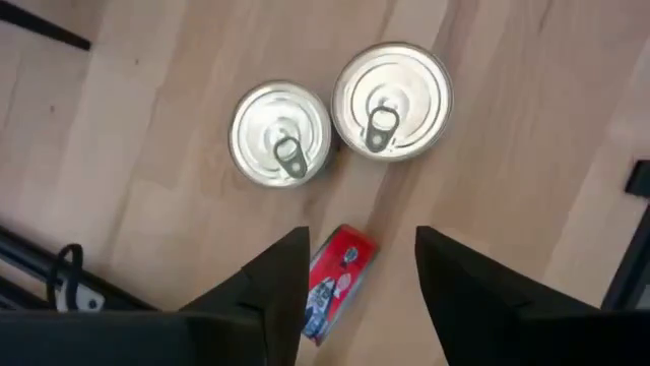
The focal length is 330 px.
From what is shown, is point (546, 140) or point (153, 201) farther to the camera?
point (153, 201)

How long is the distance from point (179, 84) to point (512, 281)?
13.24 inches

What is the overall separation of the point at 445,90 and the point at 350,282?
0.467 feet

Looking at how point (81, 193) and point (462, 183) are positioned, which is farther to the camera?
point (81, 193)

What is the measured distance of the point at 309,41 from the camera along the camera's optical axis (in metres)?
0.289

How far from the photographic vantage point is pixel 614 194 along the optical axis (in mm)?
235

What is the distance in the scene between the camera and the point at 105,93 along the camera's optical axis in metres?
0.344

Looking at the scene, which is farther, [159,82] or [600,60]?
[159,82]

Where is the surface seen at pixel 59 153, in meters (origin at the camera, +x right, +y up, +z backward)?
(-0.298, 0.037, -0.361)

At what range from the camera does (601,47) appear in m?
0.235

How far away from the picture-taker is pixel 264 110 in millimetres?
255

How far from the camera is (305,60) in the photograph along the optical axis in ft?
0.951

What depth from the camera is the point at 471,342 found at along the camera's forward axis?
0.070m

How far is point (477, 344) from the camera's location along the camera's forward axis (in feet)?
0.221

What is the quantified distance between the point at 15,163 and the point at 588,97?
0.571m

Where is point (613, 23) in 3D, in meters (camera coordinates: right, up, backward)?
(0.205, 0.116, -0.233)

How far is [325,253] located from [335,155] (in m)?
0.102

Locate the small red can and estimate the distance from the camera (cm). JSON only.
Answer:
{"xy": [335, 273], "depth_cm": 20.7}
